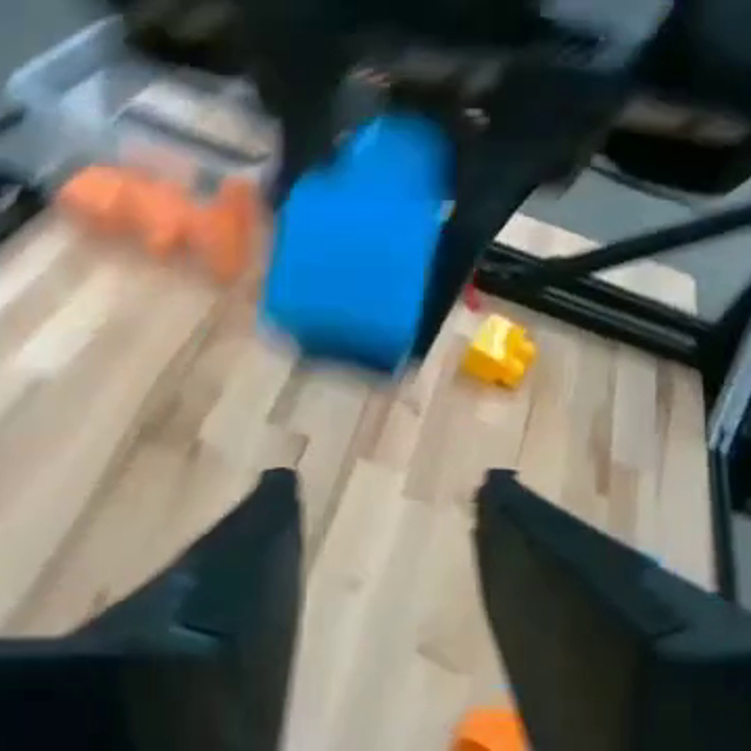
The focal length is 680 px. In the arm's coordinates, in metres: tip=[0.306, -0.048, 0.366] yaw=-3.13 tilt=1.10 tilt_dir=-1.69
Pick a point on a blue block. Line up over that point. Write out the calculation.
Blue block: at (357, 217)
Going straight down, the gripper lands: below the picture
Gap right in the picture ≈ -0.006 m
Gap up in the picture ≈ 0.067 m
Picture right, in the arm's axes = (cos(yaw), sin(yaw)) = (cos(-3.13), sin(-3.13)) = (-1.000, -0.012)
Picture up, in the arm's axes = (-sin(yaw), cos(yaw)) = (0.012, -1.000)
Move = gap right * picture right + gap up * picture up = -0.006 * (-1.000, -0.012) + 0.067 * (0.012, -1.000) = (0.007, -0.067) m
Goal = tip + move = (0.306, -0.048) + (0.007, -0.067) = (0.313, -0.115) m
Length of the move = sqrt(0.007^2 + (-0.067)^2) = 0.067 m
Lined up before moving (within 0.02 m)? 0.067 >= 0.02, so no
